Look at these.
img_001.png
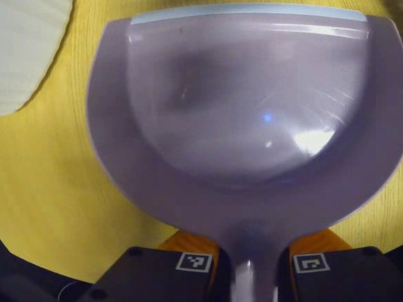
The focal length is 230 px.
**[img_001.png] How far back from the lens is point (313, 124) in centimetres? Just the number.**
11.4

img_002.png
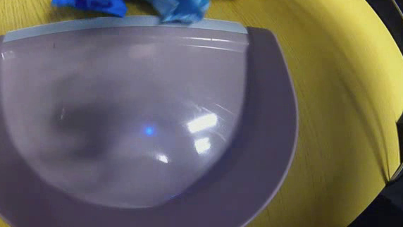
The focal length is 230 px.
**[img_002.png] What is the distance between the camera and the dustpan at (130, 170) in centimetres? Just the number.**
11.5

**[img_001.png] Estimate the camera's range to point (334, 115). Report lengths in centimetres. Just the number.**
11.0

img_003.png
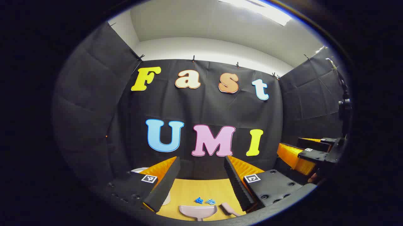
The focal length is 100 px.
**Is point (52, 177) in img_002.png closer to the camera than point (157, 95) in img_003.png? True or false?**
True

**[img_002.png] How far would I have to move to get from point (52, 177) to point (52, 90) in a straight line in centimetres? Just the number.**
5.7

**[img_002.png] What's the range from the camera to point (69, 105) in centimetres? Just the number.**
10.9

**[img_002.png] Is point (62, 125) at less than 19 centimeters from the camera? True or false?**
True

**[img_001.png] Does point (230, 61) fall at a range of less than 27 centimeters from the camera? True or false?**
True

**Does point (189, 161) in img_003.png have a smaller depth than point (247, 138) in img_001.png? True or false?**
False

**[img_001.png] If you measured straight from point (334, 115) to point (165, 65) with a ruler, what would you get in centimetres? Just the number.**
10.7

